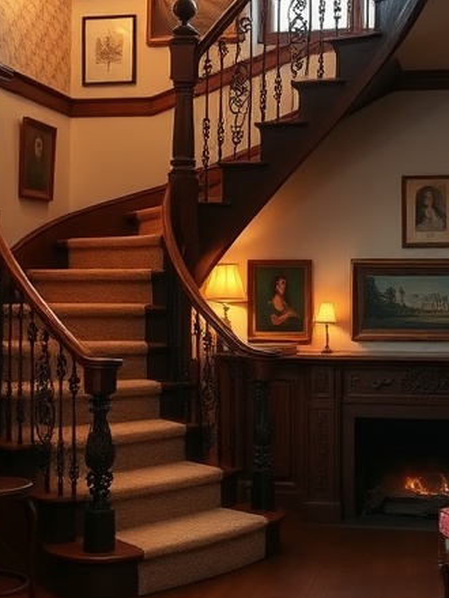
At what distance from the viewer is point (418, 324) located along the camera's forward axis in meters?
7.23

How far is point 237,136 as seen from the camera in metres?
6.88

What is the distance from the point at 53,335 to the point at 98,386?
52cm

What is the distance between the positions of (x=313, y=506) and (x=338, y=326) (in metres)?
1.26

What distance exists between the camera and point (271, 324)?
7401 millimetres

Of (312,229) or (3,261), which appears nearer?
(3,261)

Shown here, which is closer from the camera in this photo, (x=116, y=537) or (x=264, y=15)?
(x=116, y=537)

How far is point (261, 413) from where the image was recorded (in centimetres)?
596

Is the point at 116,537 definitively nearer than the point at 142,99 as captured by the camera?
Yes

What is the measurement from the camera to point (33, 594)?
4606mm

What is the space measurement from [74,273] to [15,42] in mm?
1673

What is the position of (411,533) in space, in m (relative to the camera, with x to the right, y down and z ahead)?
(1.20, 1.49, 6.63)

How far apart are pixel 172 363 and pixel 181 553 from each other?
1.41 m

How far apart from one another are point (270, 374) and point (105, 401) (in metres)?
1.22

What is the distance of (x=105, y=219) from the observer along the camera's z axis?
25.2 ft

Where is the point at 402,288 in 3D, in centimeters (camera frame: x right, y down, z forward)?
(126, -7, 728)

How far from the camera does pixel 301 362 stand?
22.9ft

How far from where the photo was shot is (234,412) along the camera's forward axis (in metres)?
6.34

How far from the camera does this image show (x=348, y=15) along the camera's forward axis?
782 cm

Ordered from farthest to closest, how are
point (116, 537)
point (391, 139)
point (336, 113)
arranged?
point (391, 139)
point (336, 113)
point (116, 537)

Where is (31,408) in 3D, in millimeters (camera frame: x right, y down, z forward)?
(-995, 564, 5482)

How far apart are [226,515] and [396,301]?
2289 millimetres

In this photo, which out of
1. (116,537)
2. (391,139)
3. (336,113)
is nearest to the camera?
(116,537)
